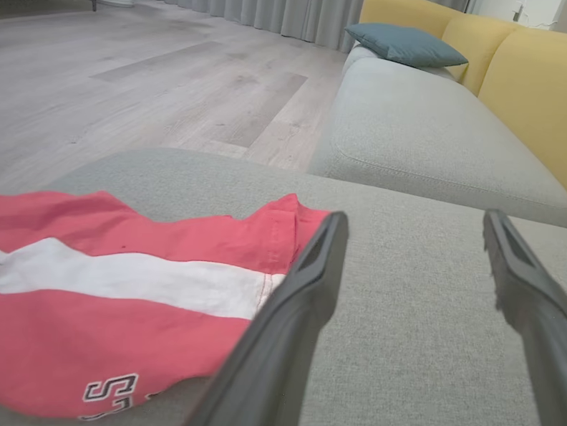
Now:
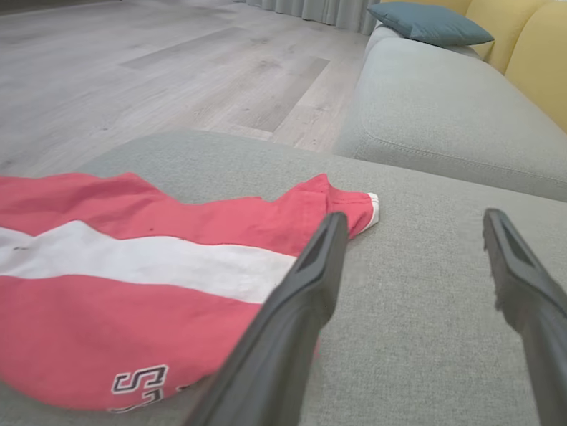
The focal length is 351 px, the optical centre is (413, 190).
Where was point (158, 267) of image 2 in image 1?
[130, 282]
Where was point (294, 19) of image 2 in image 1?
[273, 35]
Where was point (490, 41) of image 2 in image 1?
[464, 63]
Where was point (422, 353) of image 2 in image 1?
[381, 363]
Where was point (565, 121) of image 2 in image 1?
[533, 142]
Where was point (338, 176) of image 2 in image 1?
[310, 194]
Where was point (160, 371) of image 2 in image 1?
[130, 379]
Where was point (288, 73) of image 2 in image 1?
[265, 89]
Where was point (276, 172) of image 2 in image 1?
[248, 190]
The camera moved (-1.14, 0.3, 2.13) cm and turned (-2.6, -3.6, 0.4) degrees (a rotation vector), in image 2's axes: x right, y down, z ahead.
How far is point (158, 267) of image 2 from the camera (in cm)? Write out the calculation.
Match in image 1: (130, 282)
Lens distortion: too large to triangulate
Depth ≈ 19.5 cm
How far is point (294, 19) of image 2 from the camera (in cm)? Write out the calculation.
Match in image 1: (273, 35)
Lens distortion: small
Without the rotation = (273, 35) rotated by (2.6, 3.6, -0.4) degrees = (294, 20)
Shift in y = 20 - 19 = 1 px, too small to triangulate
Depth ≈ 325.4 cm
